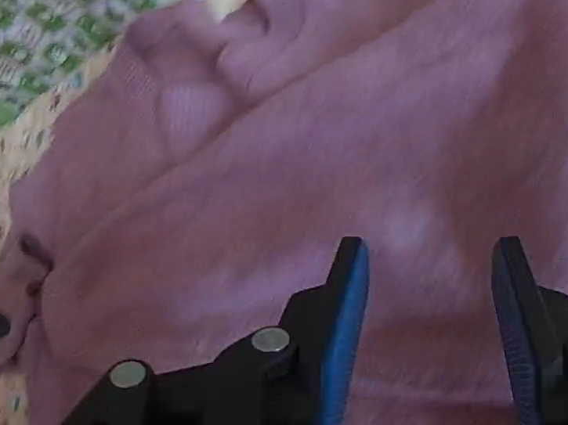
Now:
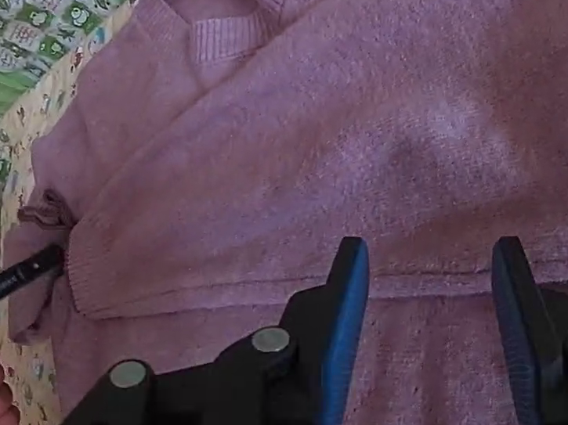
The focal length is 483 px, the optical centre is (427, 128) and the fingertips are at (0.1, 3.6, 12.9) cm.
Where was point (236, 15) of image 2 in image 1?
[207, 83]
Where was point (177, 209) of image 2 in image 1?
[147, 275]
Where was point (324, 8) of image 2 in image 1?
[290, 92]
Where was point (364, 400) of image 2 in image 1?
out of view
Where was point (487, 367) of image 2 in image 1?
out of view
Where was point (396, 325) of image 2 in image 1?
[352, 418]
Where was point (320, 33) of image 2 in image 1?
[285, 118]
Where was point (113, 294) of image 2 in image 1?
[88, 345]
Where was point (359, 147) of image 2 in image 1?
[318, 244]
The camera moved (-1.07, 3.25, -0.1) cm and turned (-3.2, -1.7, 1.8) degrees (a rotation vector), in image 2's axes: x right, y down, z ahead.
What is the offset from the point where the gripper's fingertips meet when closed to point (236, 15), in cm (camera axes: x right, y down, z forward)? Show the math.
Match in image 1: (207, 83)
Lens distortion: too large to triangulate
Estimated depth ≈ 27.4 cm
Right of the camera ≈ -11.7 cm
Down from the camera ≈ -7.0 cm
From the fingertips = (right, down, depth) - fingertips = (-11.7, -7.0, 27.4) - (0.1, 3.6, 12.9) = (-11.8, -10.6, 14.5) cm
Would closing now pinch that exact spot? no
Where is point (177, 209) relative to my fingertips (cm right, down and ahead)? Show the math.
Match in image 1: (147, 275)
Lens distortion: too large to triangulate
Estimated depth ≈ 23.2 cm
Right of the camera ≈ -13.5 cm
Down from the camera ≈ 4.4 cm
From the fingertips = (right, down, depth) - fingertips = (-13.5, 4.4, 23.2) - (0.1, 3.6, 12.9) = (-13.6, 0.8, 10.3) cm
Would closing now pinch that exact spot? no
